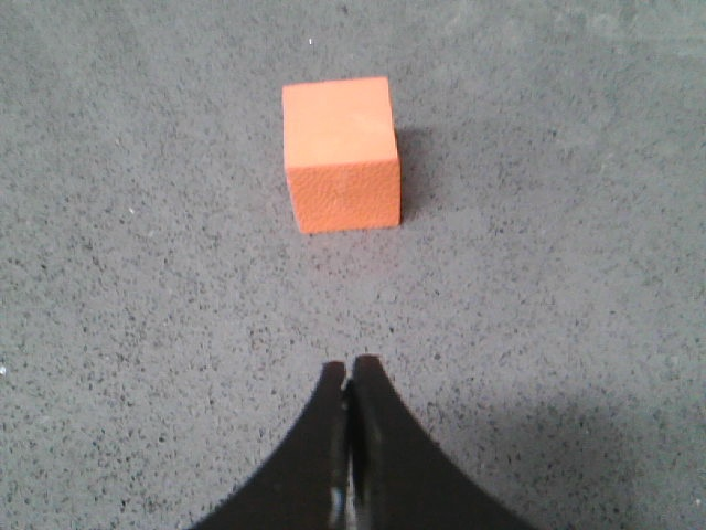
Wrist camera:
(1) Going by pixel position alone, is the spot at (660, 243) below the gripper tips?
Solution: no
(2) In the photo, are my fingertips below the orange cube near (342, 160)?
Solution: yes
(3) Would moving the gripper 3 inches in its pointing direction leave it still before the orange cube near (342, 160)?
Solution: yes
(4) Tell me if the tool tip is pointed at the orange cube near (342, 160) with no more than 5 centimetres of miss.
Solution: yes
